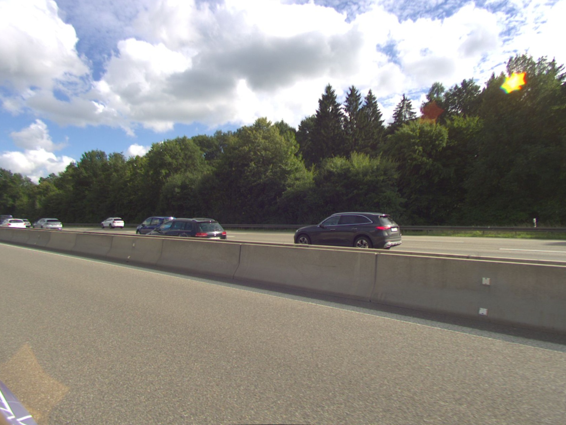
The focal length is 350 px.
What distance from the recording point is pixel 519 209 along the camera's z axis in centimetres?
3739

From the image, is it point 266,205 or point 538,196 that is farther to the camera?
point 266,205

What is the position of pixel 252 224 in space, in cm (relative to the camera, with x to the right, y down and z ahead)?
(-426, 156, 4835)

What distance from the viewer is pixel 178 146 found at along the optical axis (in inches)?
2422

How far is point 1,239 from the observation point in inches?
911

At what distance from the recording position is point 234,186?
52079 mm

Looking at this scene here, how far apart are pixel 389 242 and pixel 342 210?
88.8ft

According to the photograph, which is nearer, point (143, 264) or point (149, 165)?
point (143, 264)

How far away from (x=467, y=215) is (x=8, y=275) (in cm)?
4254

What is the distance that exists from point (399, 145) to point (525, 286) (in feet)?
144

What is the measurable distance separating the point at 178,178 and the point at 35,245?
41437 mm

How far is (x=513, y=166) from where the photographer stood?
126 feet

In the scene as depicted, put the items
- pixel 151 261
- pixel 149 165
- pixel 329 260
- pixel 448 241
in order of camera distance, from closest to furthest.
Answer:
pixel 329 260
pixel 151 261
pixel 448 241
pixel 149 165

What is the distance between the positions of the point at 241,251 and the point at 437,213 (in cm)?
4154

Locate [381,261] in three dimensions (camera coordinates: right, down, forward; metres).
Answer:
(1.69, 0.82, 6.14)

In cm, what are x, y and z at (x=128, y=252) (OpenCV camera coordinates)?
(-524, 131, 1188)

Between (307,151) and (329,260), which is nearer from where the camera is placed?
(329,260)

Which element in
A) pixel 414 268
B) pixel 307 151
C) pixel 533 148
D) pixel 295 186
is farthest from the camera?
pixel 307 151

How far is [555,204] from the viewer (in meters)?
35.9

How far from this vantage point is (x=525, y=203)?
120ft

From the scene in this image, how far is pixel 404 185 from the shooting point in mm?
46183

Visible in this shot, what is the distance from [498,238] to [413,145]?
22.6 meters

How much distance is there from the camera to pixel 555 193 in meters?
36.0
